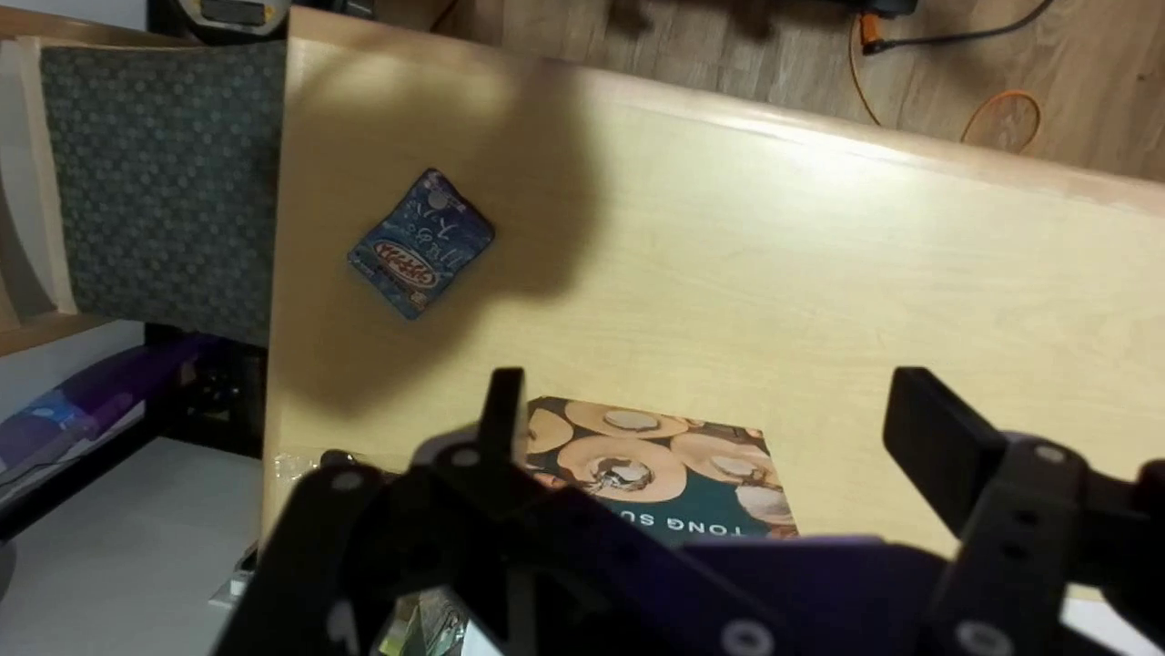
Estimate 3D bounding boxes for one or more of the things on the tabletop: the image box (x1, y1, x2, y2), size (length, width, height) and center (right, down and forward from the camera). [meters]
blue snack packet: [348, 169, 494, 319]; [0.112, 0.081, 0.022]; [-0.142, -0.074, 0.596] m

